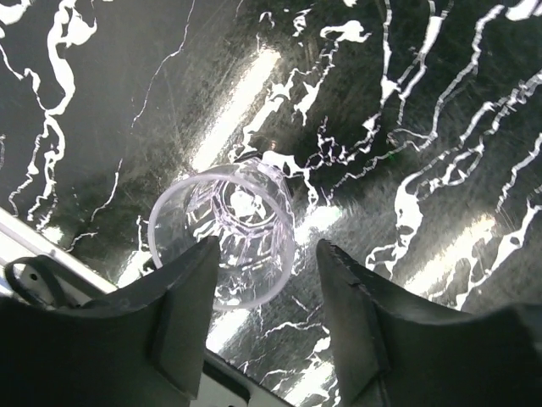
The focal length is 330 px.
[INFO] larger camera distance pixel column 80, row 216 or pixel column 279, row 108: pixel column 80, row 216
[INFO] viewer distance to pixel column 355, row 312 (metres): 0.083
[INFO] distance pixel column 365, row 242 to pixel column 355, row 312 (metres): 0.127
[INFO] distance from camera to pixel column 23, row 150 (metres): 0.217
